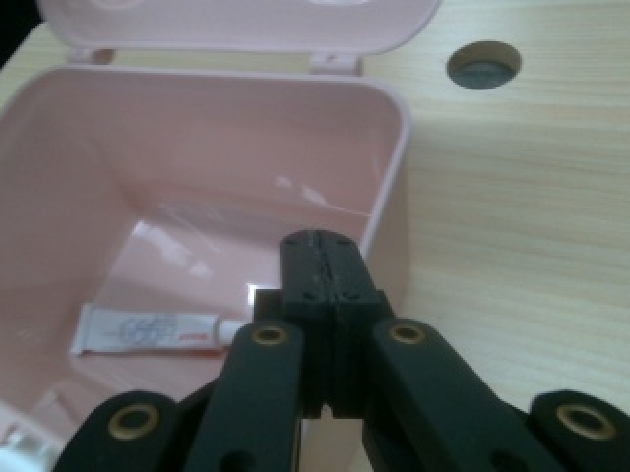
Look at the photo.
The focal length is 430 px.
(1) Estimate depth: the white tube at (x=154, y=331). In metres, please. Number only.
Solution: 0.273
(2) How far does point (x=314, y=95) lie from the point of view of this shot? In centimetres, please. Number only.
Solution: 17.7
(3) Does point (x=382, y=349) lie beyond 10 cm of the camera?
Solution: no
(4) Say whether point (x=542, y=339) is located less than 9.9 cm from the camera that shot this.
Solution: no
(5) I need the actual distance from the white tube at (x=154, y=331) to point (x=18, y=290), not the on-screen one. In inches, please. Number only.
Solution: 3.5
